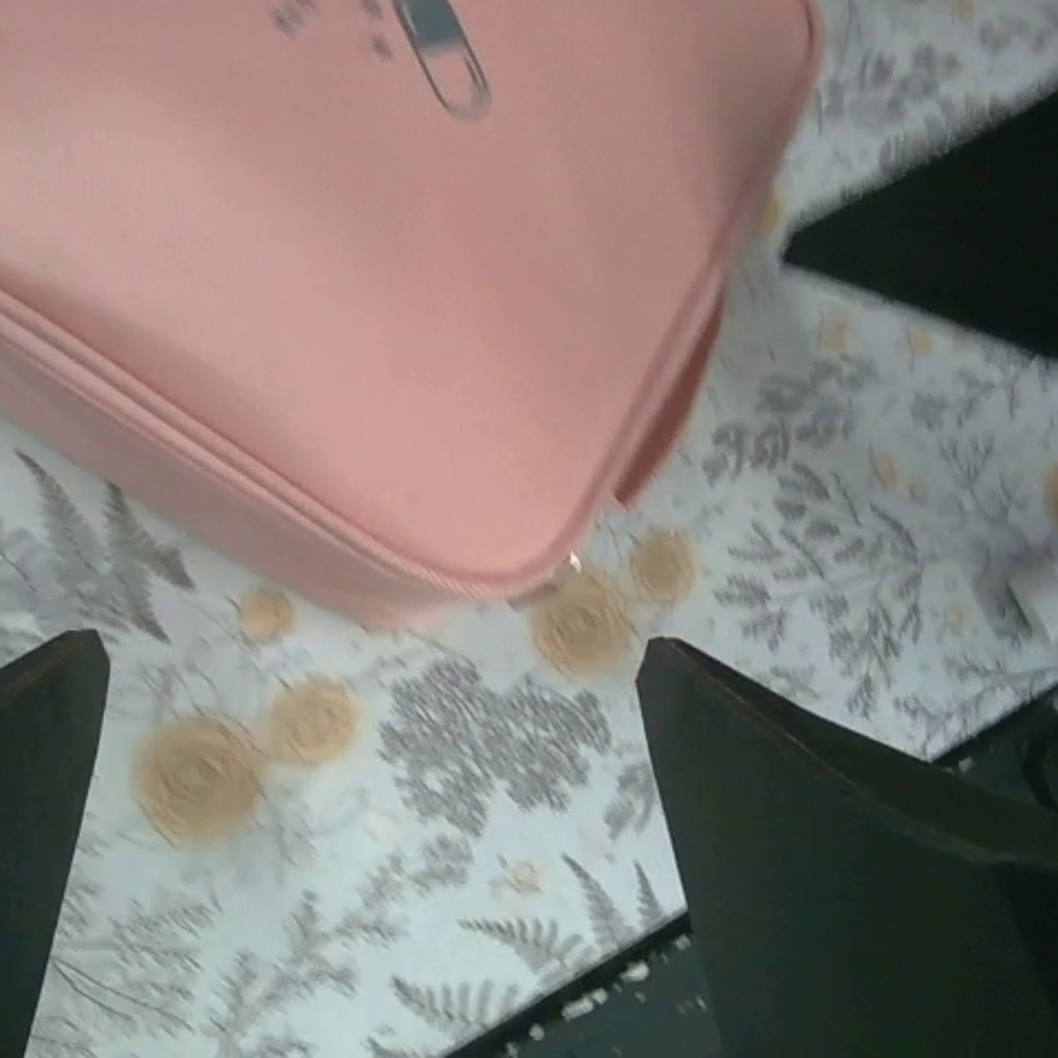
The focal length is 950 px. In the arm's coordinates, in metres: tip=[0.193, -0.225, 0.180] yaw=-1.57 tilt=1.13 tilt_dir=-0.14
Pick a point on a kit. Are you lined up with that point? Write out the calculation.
Kit: at (333, 289)
Going straight down, the gripper lands at: (234, 714)
Offset right in the picture: about 0.007 m
Offset up in the picture: about 0.099 m
Picture right, in the arm's axes = (cos(yaw), sin(yaw)) = (cos(-1.57), sin(-1.57)) = (0.001, -1.000)
Picture up, in the arm's axes = (-sin(yaw), cos(yaw)) = (1.000, 0.001)
Move = offset right * picture right + offset up * picture up = 0.007 * (0.001, -1.000) + 0.099 * (1.000, 0.001) = (0.099, -0.007) m
Goal = tip + move = (0.193, -0.225) + (0.099, -0.007) = (0.292, -0.232) m
Distance to move = sqrt(0.099^2 + (-0.007)^2) = 0.099 m
Lined up (within 0.02 m)? 0.099 >= 0.02, so no
